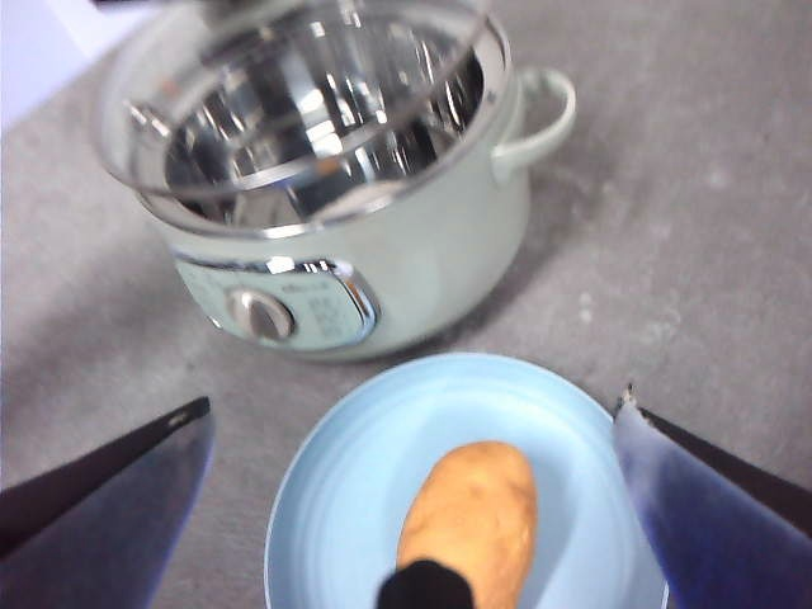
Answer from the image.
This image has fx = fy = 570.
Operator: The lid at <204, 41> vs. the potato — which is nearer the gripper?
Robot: potato
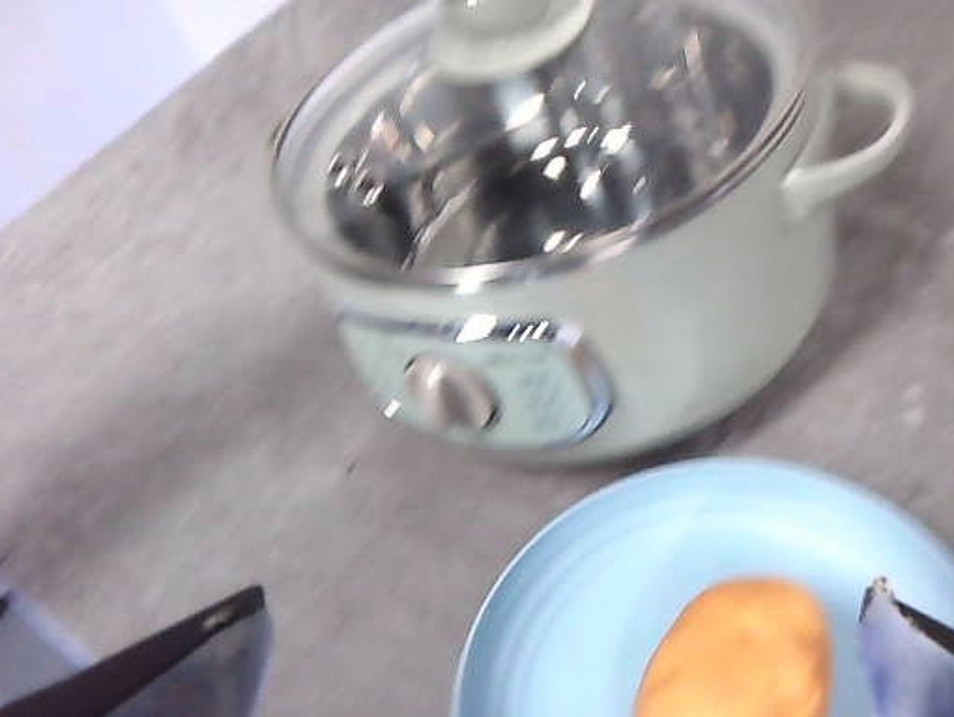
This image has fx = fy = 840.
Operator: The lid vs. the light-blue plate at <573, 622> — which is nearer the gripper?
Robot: light-blue plate
